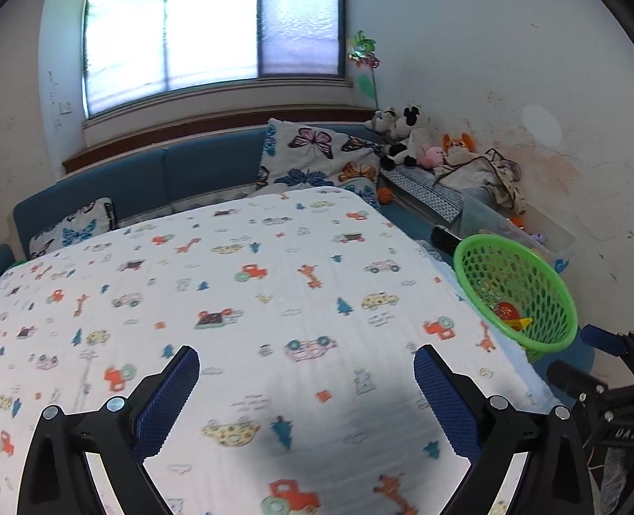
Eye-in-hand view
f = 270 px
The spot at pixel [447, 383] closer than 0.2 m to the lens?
yep

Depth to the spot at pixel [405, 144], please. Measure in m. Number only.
1.247

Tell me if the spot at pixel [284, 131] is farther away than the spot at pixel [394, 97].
nope

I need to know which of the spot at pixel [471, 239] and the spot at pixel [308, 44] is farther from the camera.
spot at pixel [308, 44]

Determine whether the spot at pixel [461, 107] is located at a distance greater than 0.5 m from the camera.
yep

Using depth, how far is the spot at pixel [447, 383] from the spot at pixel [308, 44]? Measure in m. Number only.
2.268

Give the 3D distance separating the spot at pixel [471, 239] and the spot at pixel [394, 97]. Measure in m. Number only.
1.354

